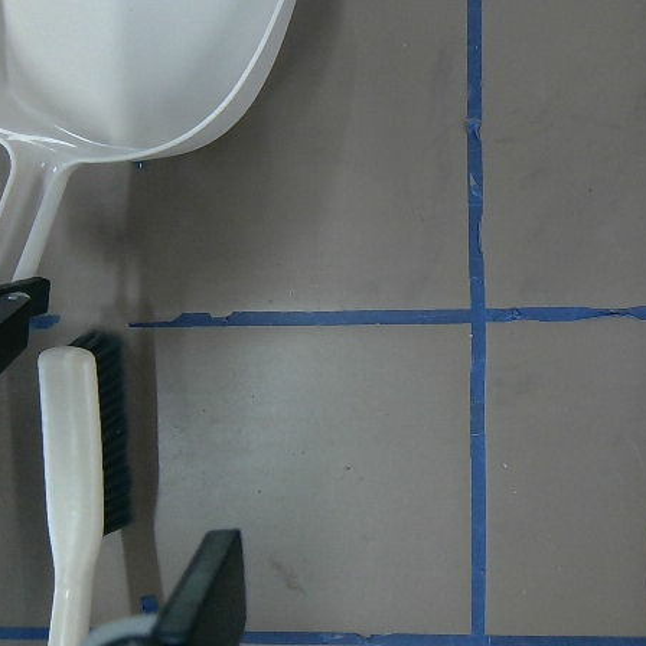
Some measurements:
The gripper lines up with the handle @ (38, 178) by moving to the left.
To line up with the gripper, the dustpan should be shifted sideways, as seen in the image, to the right.
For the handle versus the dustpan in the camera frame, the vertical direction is down.
